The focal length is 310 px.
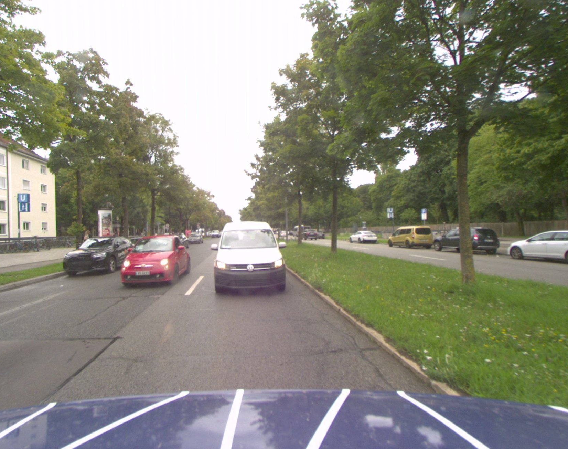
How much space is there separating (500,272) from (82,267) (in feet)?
50.2

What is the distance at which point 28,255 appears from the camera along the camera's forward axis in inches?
765

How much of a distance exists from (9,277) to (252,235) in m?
10.0

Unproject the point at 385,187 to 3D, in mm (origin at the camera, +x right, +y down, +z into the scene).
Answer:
(24741, -9358, 84328)

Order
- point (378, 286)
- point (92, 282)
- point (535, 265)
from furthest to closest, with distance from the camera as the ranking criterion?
point (535, 265), point (92, 282), point (378, 286)

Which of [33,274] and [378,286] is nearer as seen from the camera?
[378,286]

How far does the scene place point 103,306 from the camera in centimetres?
673

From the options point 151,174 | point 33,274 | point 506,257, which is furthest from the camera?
point 151,174

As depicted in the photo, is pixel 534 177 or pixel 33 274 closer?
pixel 33 274

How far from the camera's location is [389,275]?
9612 millimetres

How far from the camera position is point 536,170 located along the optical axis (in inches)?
950

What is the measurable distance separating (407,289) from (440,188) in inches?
2394

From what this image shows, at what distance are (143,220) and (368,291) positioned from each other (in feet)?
188

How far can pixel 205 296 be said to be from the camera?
7810 millimetres

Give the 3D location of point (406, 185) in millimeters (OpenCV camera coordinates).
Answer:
(23500, -7711, 66649)

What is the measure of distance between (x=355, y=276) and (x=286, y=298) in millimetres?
2725

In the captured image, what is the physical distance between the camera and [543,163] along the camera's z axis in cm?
2033

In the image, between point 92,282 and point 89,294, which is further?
point 92,282

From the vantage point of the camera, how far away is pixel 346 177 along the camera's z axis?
16.2m

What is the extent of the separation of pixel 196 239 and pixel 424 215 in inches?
1052

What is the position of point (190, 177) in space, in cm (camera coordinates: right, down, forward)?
(-975, -472, 3095)

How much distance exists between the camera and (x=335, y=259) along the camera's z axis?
13.6m

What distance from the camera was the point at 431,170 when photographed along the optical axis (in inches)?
2564
